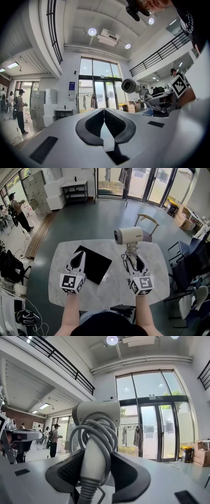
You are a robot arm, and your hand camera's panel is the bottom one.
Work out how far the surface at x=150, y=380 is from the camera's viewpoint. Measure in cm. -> 262.7 cm.
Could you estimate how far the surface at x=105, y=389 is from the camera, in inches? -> 124.7 in.
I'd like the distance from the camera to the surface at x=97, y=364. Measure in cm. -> 363.9 cm.
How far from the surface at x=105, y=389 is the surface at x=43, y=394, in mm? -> 2800 mm.
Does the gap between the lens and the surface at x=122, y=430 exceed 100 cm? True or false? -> True.
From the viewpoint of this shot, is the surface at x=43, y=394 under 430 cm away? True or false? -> True.
